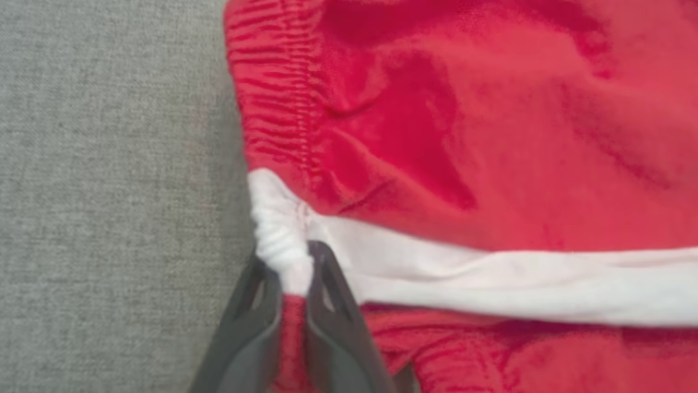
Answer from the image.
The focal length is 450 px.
**I want to know how far point (592, 344) is from the camera. Roughly is fine. Spell it out.**
four inches

**What is the depth value of point (29, 147)? Roughly is fine. Spell it out.**
four inches

**What is the distance between the camera and point (271, 220)? Roughly is fine. Spell it out.**
four inches

